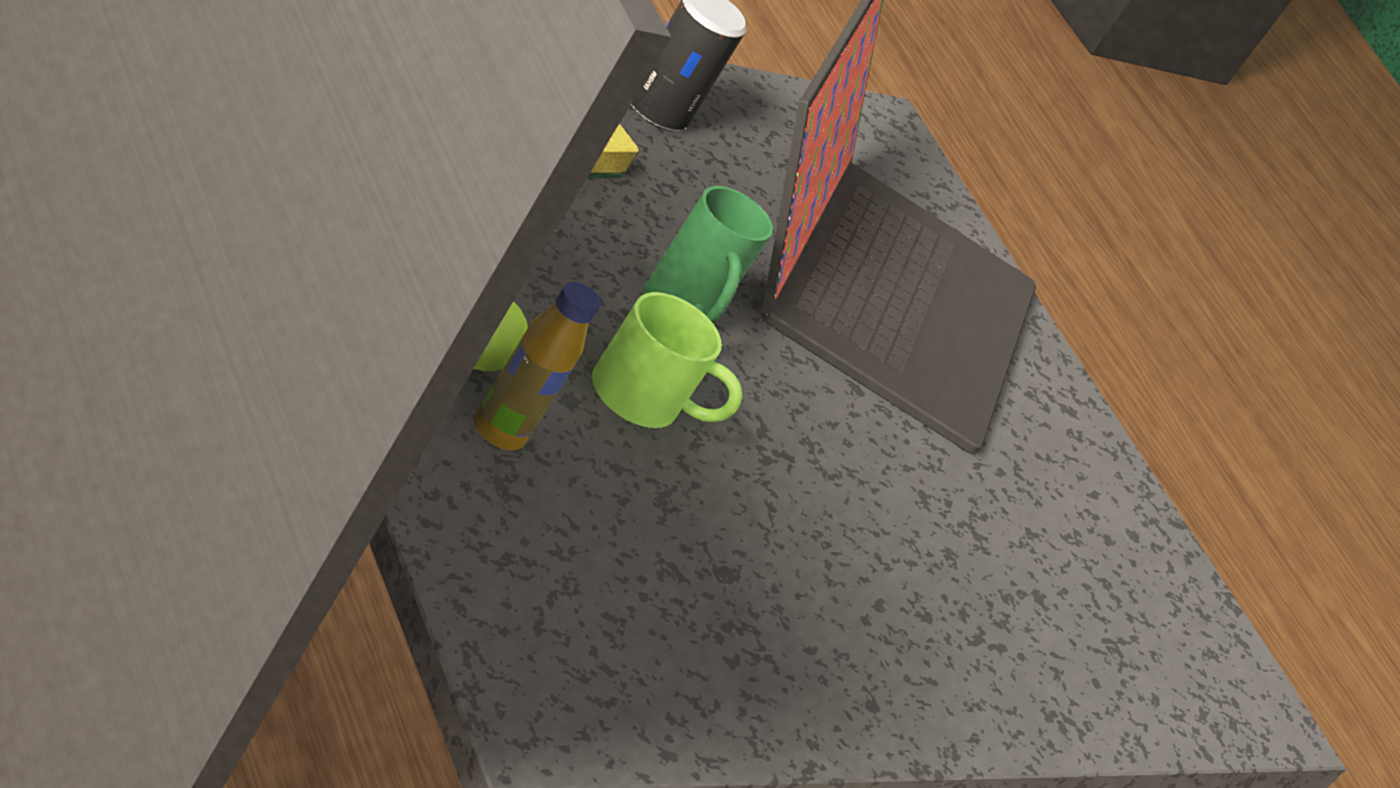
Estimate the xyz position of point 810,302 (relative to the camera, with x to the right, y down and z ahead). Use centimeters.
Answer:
(9.8, -8.1, 213.0)

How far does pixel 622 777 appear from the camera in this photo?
1.596m

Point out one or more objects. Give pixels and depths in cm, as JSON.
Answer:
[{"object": "can", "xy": [689, 62], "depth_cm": 220.0}, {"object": "mug", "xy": [712, 251], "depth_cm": 197.1}]

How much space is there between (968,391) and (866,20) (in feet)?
1.156

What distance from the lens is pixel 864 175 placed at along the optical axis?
235.4 centimetres

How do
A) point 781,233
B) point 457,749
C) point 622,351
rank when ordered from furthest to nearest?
1. point 781,233
2. point 622,351
3. point 457,749

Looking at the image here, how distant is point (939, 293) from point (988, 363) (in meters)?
0.092

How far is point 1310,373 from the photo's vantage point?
448.4 cm

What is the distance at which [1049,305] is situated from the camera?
13.690 ft

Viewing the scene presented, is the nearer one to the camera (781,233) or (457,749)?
(457,749)

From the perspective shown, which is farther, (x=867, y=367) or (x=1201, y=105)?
(x=1201, y=105)

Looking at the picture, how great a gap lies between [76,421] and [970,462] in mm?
833

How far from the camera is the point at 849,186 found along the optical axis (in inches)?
91.42

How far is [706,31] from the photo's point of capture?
218.0 centimetres

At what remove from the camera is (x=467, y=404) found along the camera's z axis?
1.804 m

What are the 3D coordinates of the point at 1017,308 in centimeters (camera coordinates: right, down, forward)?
(30.6, -8.2, 231.0)

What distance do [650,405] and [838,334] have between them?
0.291 meters

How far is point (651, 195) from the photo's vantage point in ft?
7.065
